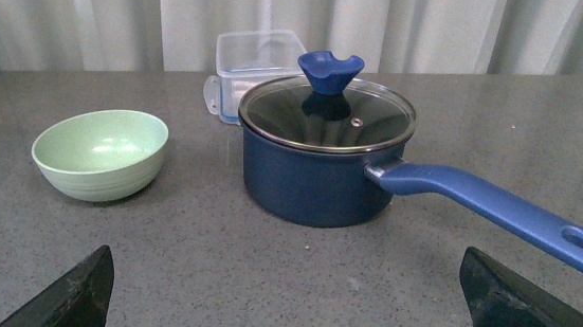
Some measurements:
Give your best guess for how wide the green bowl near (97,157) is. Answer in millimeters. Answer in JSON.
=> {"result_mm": 126}
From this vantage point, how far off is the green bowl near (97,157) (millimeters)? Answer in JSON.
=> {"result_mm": 485}
